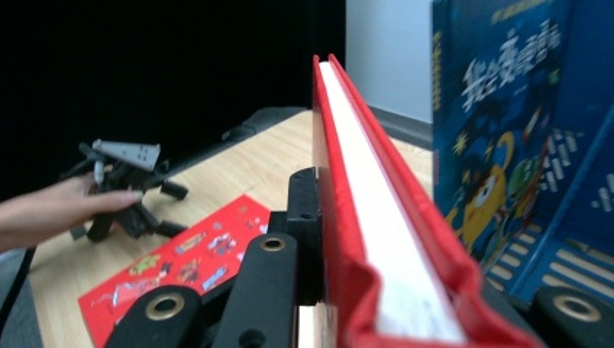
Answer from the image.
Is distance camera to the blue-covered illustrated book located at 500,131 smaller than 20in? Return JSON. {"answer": true}
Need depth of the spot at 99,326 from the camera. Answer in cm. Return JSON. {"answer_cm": 33}
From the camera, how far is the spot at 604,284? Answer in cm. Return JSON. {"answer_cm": 33}
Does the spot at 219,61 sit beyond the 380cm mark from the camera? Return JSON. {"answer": false}
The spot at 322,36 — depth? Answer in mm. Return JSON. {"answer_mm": 1570}
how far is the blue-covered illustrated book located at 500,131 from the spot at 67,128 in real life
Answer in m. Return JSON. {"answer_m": 1.47}
